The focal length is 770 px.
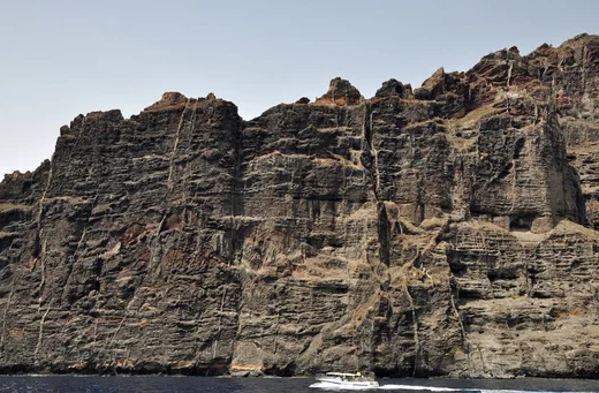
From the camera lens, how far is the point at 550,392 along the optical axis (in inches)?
2961

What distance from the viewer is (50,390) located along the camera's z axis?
253 feet

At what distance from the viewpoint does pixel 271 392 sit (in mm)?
74227

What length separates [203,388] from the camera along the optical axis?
260 feet
